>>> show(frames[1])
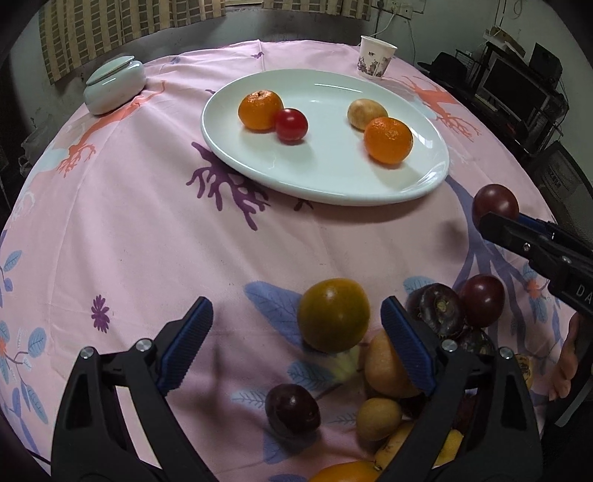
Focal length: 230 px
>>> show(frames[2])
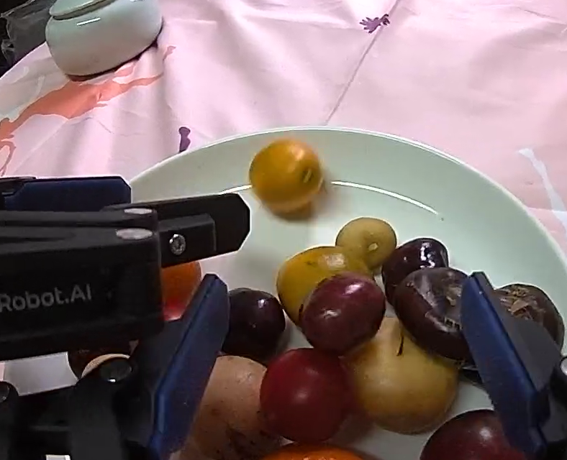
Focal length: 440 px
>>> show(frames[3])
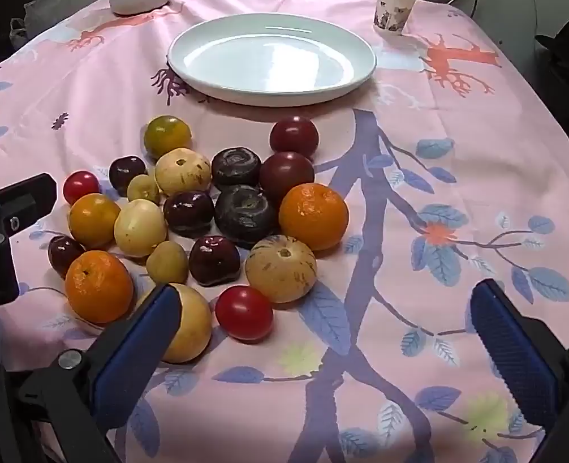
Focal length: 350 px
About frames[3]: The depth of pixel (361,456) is 0.140 metres.
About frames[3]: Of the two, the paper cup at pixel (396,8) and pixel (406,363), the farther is the paper cup at pixel (396,8).
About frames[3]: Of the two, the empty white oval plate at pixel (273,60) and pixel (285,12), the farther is pixel (285,12).
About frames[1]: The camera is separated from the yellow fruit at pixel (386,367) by 0.094 metres.
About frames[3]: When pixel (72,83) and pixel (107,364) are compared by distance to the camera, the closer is pixel (107,364).
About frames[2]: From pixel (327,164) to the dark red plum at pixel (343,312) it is 0.121 metres.
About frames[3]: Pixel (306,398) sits 0.160 metres from the camera.
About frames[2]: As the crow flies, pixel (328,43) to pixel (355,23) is 0.042 metres.
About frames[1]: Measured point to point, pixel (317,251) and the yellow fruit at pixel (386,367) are 0.085 metres apart.
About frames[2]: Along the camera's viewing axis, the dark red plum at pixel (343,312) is 0.136 metres out.
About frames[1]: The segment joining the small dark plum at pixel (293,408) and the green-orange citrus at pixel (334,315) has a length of 0.050 metres.
